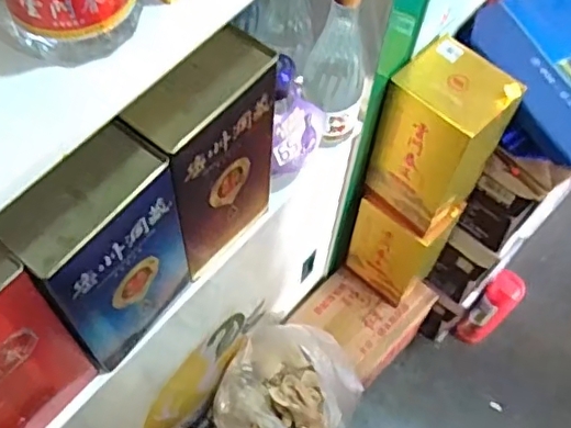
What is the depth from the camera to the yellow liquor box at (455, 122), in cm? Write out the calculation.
Opposite edges: (476, 52), (392, 206)
True size across the line of sight ≈ 25.7 cm
Size in the image = √((476 - 392)² + (206 - 52)²) = 175 px
Focal length ≈ 640 px
Depth = focal length × true size / size in the image = 640 × 25.7 / 175 = 94.0 cm
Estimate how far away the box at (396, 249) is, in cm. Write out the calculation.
Opposite edges: (346, 265), (461, 210)
True size across the line of sight ≈ 23.8 cm
Size in the image = √((461 - 346)² + (265 - 210)²) = 127 px
Depth = focal length × true size / size in the image = 640 × 23.8 / 127 = 119.9 cm
